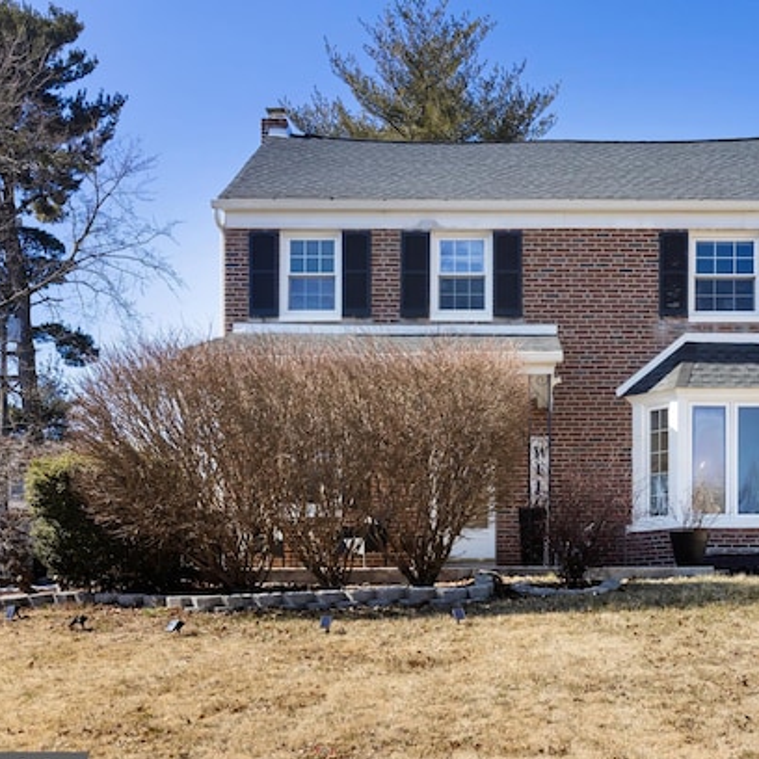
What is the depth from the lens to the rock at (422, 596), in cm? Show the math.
Edge pixels: (405, 595), (436, 596)
Actual span across the line of sight ≈ 31.1 cm
Apparent span = √((436 − 405)² + (596 − 595)²) = 31 px
Focal length ≈ 1430 px
Distance from the camera = focal length × actual span ÷ apparent span = 1430 × 31.1 ÷ 31 = 1434.6 cm
